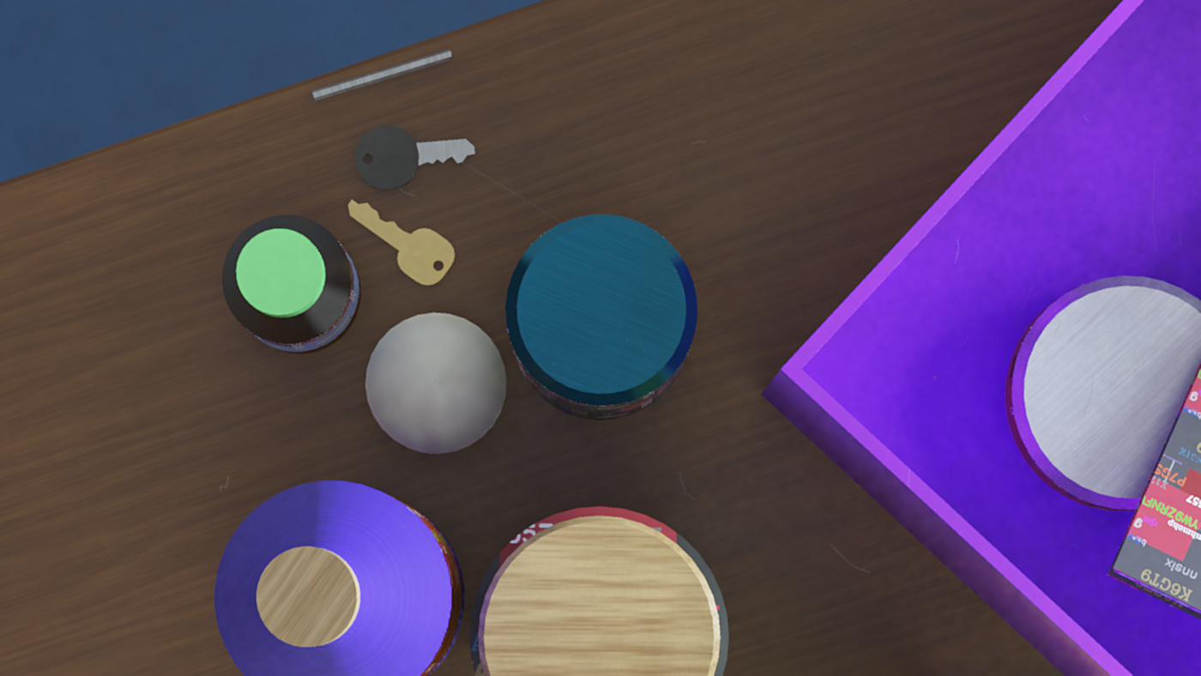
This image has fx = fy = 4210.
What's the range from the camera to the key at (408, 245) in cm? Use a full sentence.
Measured from the camera, the key at (408, 245) is 156 centimetres away.
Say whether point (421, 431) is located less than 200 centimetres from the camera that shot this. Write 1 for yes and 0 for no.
1
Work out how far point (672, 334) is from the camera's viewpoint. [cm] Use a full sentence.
Point (672, 334) sits 144 centimetres from the camera.
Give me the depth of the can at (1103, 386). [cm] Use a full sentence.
Relative to the camera, the can at (1103, 386) sits at a depth of 152 centimetres.
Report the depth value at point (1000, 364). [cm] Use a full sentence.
Relative to the camera, point (1000, 364) sits at a depth of 156 centimetres.
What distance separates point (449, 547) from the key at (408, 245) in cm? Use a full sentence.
The distance from point (449, 547) to the key at (408, 245) is 12 centimetres.
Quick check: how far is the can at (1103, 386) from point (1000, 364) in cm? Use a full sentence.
The vector from the can at (1103, 386) to point (1000, 364) has a length of 5 centimetres.
